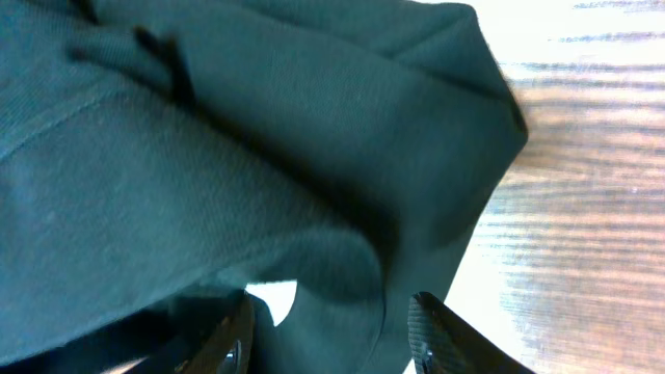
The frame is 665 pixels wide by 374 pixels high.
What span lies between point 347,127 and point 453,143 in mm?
40

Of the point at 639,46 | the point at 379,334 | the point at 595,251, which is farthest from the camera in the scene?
the point at 379,334

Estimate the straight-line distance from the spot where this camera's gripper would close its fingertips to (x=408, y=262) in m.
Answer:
0.058

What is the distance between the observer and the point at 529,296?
0.452 ft

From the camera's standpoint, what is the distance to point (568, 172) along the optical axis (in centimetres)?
12.0

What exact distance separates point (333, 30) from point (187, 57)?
2.60 inches

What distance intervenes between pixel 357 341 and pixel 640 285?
11.0cm

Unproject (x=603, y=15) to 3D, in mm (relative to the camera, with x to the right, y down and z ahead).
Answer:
(86, -53, 104)

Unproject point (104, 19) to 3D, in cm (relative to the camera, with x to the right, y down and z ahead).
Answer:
(-10.3, -7.6, 15.3)

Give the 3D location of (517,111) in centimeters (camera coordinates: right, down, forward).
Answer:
(6.8, -2.7, 12.1)

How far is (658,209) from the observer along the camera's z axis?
113 millimetres

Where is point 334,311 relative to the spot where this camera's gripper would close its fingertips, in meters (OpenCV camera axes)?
(0.002, 0.021, 0.055)

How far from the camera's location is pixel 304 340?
163 mm

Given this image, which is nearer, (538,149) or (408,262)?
(538,149)

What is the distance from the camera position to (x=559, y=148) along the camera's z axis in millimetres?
119

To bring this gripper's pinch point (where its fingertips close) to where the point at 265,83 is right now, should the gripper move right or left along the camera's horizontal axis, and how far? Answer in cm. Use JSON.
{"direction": "left", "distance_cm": 2.6}

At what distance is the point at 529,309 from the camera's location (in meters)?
0.139

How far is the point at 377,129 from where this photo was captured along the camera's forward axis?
0.129 meters

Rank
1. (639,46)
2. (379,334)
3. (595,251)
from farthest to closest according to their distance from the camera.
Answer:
(379,334) > (595,251) > (639,46)

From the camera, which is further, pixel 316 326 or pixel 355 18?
pixel 316 326

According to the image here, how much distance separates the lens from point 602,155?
11.5 cm

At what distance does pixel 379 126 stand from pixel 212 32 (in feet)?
0.271

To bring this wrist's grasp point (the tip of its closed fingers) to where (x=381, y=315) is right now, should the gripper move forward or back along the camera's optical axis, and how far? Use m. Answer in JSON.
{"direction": "forward", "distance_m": 0.054}

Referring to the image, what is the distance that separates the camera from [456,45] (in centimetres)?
11.9

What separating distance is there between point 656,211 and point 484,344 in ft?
0.323

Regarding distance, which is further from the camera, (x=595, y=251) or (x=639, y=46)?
(x=595, y=251)
